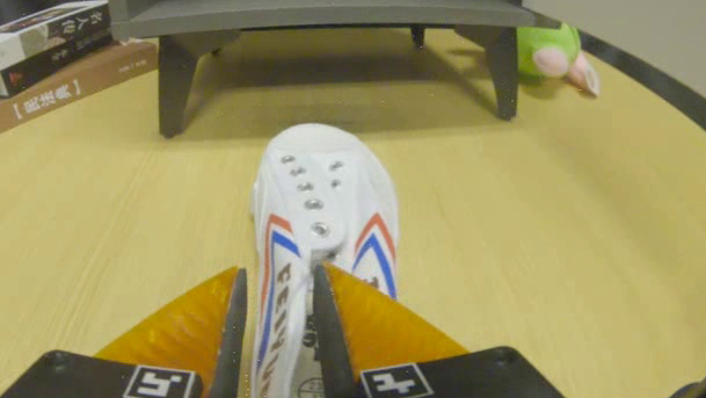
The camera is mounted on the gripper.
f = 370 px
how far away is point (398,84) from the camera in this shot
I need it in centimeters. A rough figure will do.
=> Looks like 43 centimeters.
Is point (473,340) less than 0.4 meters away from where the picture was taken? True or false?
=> True.
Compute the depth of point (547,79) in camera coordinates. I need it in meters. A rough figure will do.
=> Its depth is about 0.48 meters.
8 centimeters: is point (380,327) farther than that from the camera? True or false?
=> True.
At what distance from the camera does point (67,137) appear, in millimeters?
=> Roughly 299 millimeters from the viewpoint.
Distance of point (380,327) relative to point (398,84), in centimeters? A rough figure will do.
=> Around 38 centimeters.
